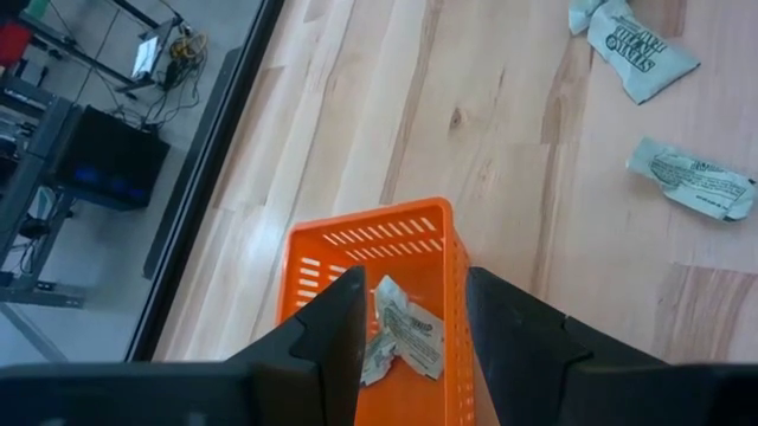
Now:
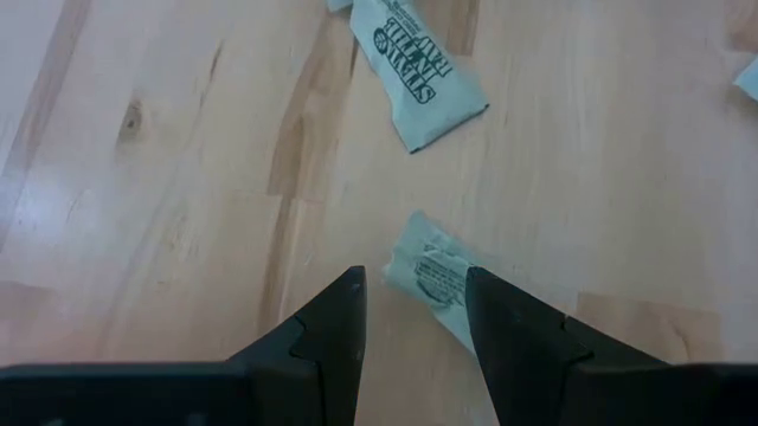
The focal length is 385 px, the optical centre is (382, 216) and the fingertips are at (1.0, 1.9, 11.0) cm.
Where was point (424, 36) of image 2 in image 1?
[643, 30]
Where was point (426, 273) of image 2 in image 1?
[656, 168]
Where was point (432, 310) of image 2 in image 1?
[662, 189]
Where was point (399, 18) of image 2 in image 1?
[624, 25]
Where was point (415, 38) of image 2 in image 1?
[636, 34]
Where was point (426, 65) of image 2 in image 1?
[647, 48]
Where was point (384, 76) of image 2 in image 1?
[614, 62]
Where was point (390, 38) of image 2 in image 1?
[618, 38]
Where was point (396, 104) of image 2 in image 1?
[625, 77]
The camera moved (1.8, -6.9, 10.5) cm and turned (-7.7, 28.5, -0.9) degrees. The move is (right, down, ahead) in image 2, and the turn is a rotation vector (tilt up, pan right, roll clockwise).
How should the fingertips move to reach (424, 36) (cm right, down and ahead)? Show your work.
In image 1: (643, 30)
Lens distortion: small
With the camera's turn undone = (643, 30) rotated by (7.7, -28.5, 0.9) degrees = (431, 4)
Disparity in y = 4 - 36 = -32 px
Pixels from centre = 4 - 216 = -212 px
Depth = (focal length * move down - pixels from centre * move ahead) / disparity = (385 * (-6.9) - (-212) * 10.5) / (-32) = (-2656.5 - (-2226)) / (-32) = -430.5 / (-32) = 13.5 cm
Right of the camera = (x - centre x) * depth / focal length = (424 - 382) * 13.5 / 385 = 1.5 cm
Down from the camera = (y - centre y) * depth / focal length = (36 - 216) * 13.5 / 385 = -6.3 cm
From the fingertips = (right, down, depth) - fingertips = (1.5, -6.3, 13.5) - (1.0, 1.9, 11.0) = (0.5, -8.2, 2.5) cm
Between the fingers? no
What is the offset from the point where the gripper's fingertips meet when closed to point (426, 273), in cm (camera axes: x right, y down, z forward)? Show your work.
In image 1: (656, 168)
Lens distortion: small
With the camera's turn undone = (656, 168) rotated by (7.7, -28.5, 0.9) degrees = (433, 129)
Disparity in y = 129 - 273 = -144 px
Pixels from centre = 129 - 216 = -87 px
Depth = (focal length * move down - pixels from centre * move ahead) / disparity = (385 * (-6.9) - (-87) * 10.5) / (-144) = (-2656.5 - (-913.5)) / (-144) = -1743 / (-144) = 12.1 cm
Right of the camera = (x - centre x) * depth / focal length = (426 - 382) * 12.1 / 385 = 1.4 cm
Down from the camera = (y - centre y) * depth / focal length = (273 - 216) * 12.1 / 385 = 1.8 cm
From the fingertips = (right, down, depth) - fingertips = (1.4, 1.8, 12.1) - (1.0, 1.9, 11.0) = (0.4, -0.1, 1.1) cm
Between the fingers? maybe
